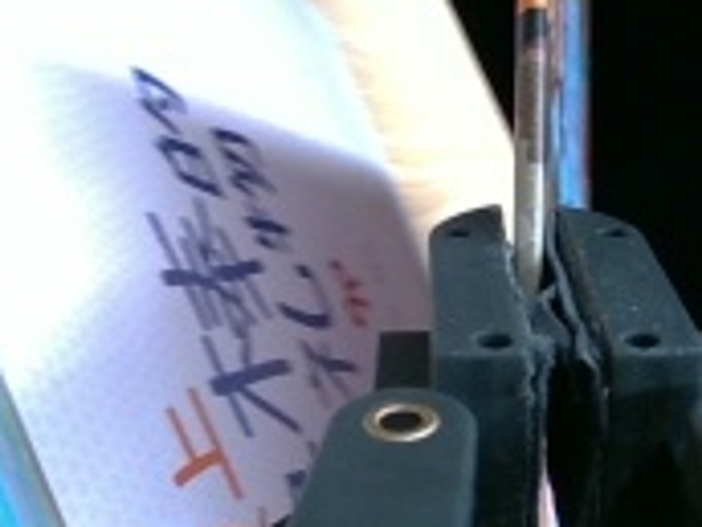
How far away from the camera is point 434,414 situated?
7.7 cm

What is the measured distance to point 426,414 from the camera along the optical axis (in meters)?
0.078

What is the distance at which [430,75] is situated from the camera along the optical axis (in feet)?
1.563

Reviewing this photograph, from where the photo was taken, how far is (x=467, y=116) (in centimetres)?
49.9

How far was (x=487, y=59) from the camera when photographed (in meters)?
0.583

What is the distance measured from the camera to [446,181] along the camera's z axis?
0.431m

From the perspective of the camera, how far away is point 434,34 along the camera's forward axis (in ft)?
1.677

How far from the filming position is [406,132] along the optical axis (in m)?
0.416
